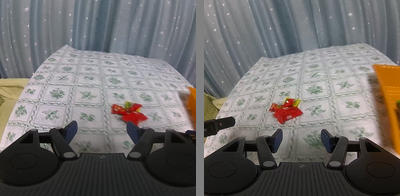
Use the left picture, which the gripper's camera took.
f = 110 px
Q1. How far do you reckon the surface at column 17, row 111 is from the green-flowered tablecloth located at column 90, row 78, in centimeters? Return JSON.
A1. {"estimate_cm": 29}

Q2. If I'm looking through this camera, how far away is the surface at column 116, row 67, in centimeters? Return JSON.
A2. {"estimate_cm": 53}

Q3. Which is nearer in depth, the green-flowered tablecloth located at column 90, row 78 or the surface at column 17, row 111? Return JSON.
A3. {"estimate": "surface at column 17, row 111"}

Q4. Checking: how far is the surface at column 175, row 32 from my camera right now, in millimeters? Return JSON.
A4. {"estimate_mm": 646}

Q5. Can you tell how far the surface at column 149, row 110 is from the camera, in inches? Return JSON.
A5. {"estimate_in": 13}

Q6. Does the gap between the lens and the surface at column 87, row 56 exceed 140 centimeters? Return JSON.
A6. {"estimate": false}

